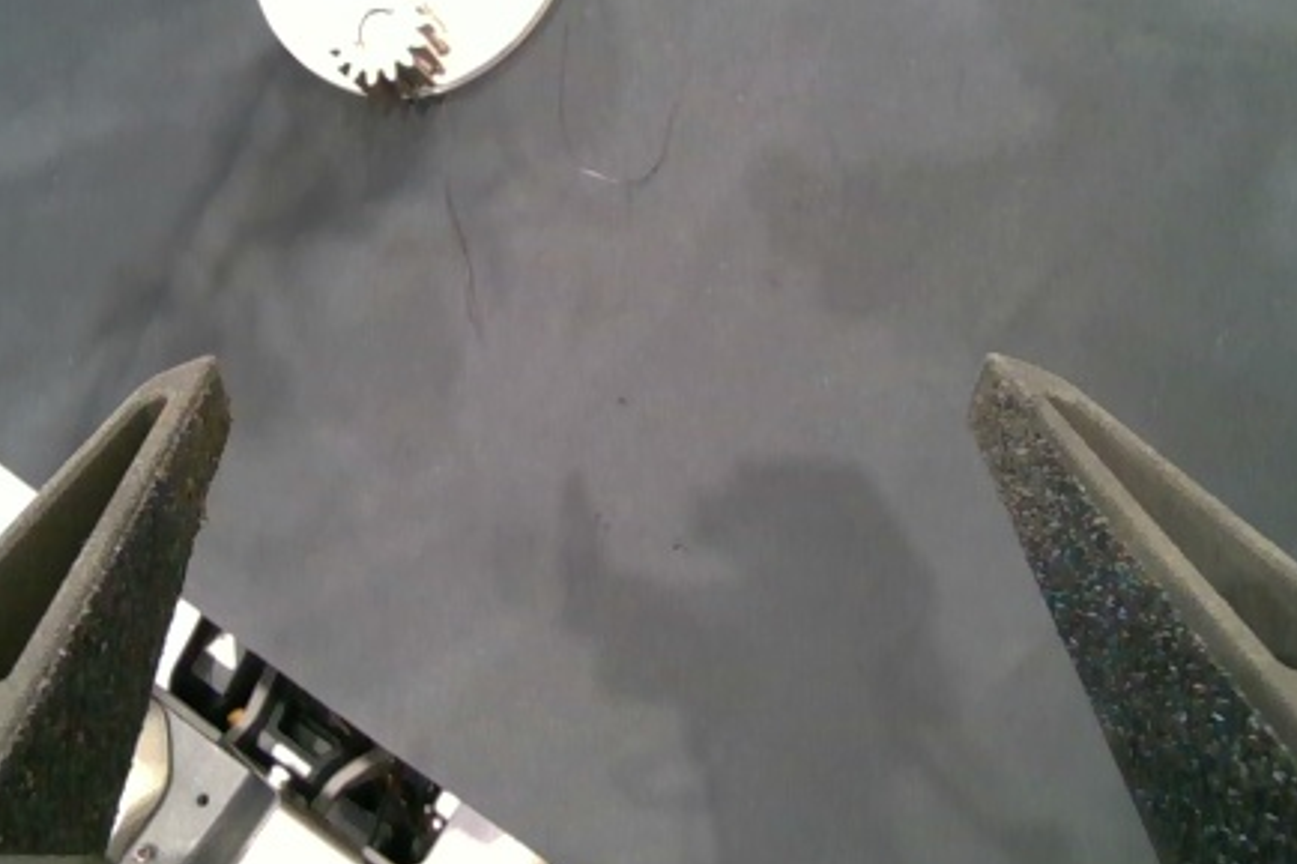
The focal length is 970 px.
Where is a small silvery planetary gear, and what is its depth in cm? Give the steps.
Position in the image: (392, 52)
Edge pixels: (366, 94), (424, 3)
Apparent size = √((424 - 366)² + (94 - 3)²) = 108 px
Real size ≈ 4.1 cm
Distance from the camera = focal length · real size / apparent size = 970 · 4.1 / 108 = 36.8 cm
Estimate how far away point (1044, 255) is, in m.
0.329
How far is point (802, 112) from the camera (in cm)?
35.1
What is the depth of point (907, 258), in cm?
34.1
